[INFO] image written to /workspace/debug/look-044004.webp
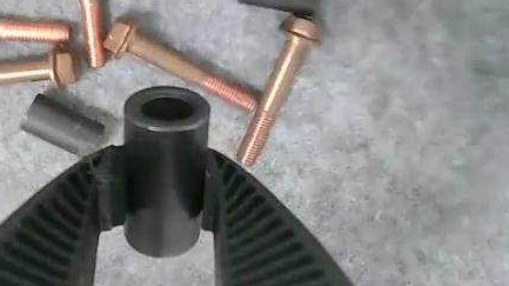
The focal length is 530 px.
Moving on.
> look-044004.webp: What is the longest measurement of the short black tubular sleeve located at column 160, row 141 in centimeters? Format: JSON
{"value_cm": 4.2}
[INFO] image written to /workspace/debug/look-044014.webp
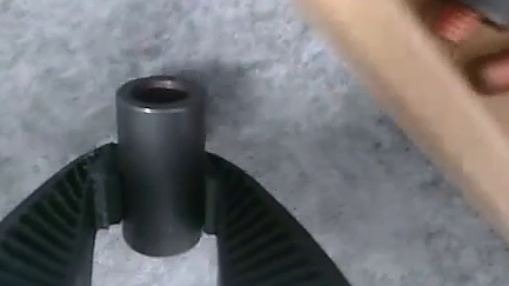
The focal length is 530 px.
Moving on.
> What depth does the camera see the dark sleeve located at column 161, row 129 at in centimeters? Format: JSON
{"value_cm": 10.3}
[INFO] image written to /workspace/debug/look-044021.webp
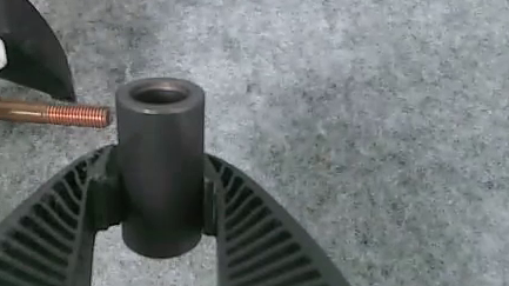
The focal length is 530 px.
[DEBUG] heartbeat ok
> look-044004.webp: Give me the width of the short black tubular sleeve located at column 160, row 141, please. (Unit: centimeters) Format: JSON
{"value_cm": 1.8}
